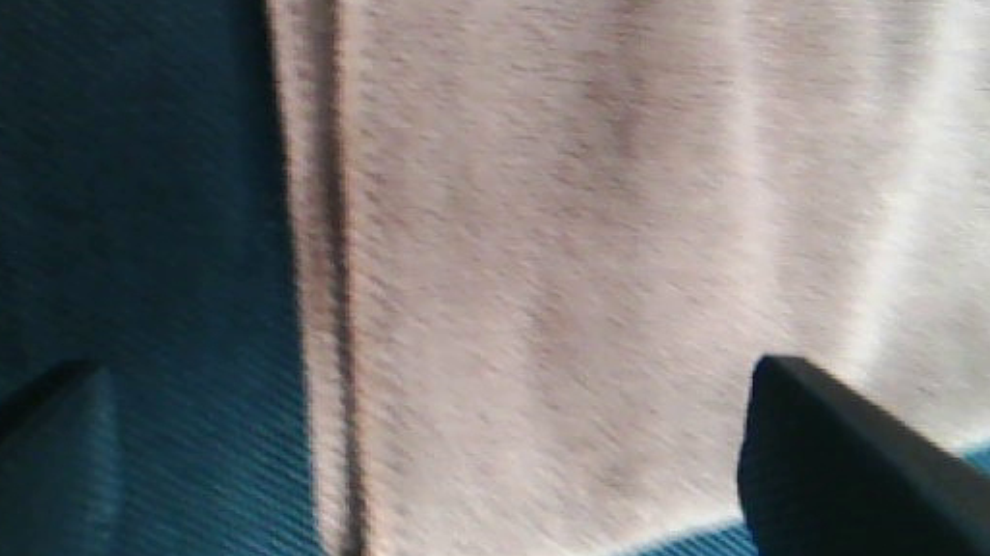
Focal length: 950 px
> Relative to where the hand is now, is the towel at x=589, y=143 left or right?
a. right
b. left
a
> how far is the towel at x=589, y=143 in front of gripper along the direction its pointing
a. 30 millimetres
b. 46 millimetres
b
